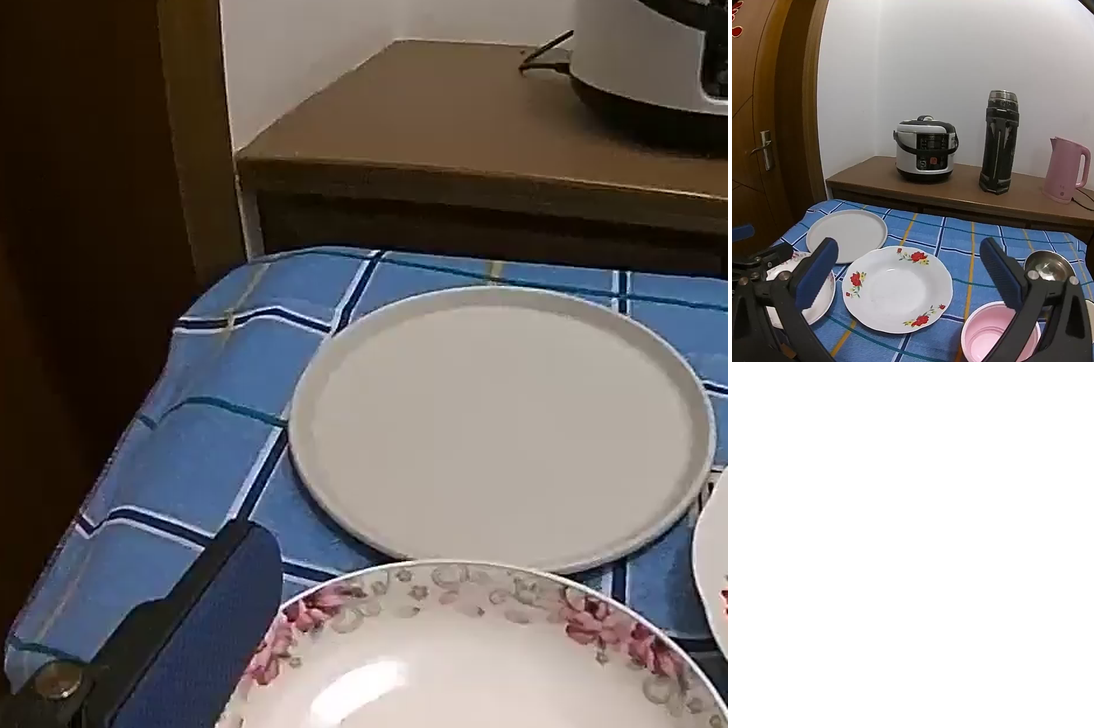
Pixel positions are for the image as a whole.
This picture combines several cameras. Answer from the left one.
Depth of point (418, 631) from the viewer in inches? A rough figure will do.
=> 10in.
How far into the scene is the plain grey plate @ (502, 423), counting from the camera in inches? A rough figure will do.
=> 13in.
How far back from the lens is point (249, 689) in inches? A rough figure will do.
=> 9in.
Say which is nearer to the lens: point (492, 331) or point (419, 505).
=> Point (419, 505).
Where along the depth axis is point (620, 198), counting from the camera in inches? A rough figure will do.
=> 18in.
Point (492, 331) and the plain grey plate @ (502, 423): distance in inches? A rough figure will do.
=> 3in.
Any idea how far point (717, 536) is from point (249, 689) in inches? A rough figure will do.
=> 7in.
